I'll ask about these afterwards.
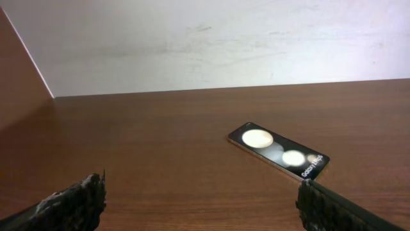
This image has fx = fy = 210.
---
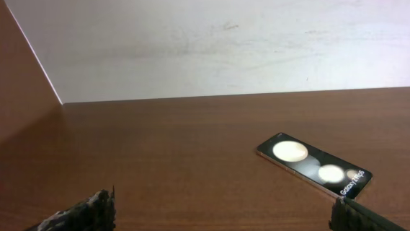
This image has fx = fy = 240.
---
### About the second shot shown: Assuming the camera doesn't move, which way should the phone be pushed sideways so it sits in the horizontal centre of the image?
Left.

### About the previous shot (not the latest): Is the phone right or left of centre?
Right.

